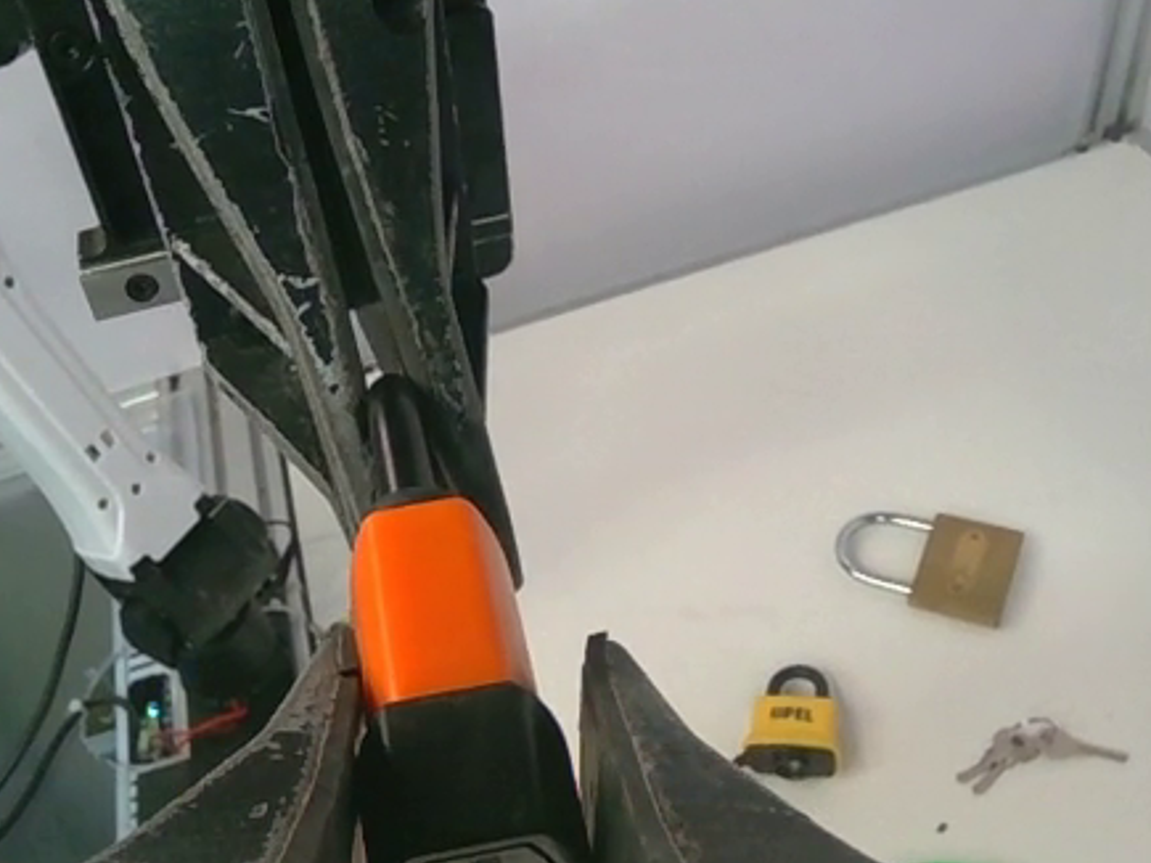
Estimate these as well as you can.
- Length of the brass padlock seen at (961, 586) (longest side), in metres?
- around 0.101 m
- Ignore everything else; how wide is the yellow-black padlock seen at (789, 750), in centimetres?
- around 4.3 cm
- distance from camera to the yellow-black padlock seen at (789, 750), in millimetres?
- around 591 mm
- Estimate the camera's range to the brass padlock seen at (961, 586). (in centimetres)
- around 64.6 cm
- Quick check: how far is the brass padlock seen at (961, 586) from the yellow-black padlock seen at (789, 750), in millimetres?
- around 150 mm
